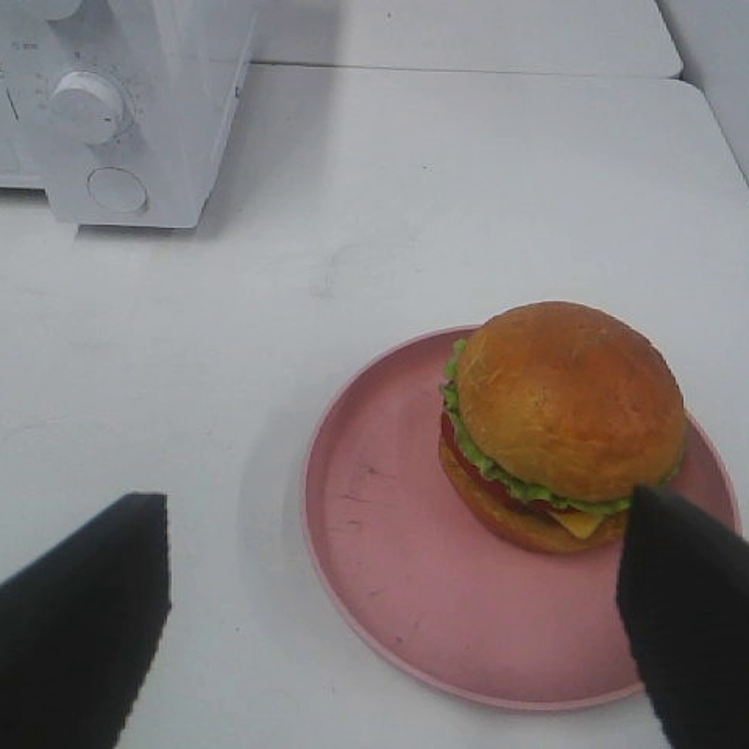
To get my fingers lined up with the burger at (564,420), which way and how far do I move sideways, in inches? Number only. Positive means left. -2.8
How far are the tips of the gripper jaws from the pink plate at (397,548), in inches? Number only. 10.5
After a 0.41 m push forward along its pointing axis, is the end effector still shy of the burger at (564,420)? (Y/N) N
